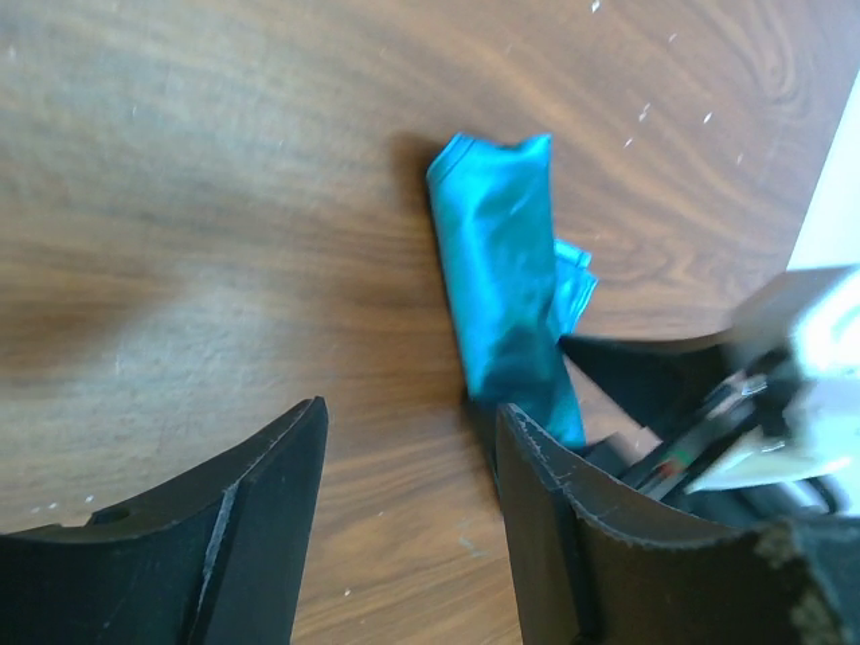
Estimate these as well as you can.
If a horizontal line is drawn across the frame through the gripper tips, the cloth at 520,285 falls above it.
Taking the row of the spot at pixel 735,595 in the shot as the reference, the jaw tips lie above it.
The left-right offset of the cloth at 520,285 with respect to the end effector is 49 millimeters right.
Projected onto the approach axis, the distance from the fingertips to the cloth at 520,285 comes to 103 millimeters.
